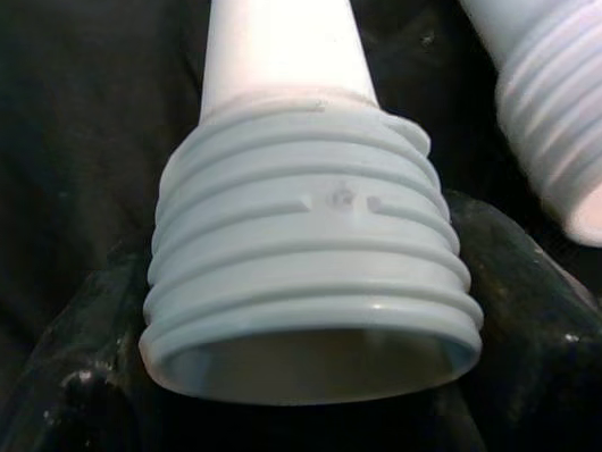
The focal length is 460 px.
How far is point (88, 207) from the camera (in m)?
0.106
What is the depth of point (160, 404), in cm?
6.7
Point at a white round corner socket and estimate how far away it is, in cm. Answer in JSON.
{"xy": [309, 278], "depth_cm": 5.3}
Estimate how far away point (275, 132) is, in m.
0.063
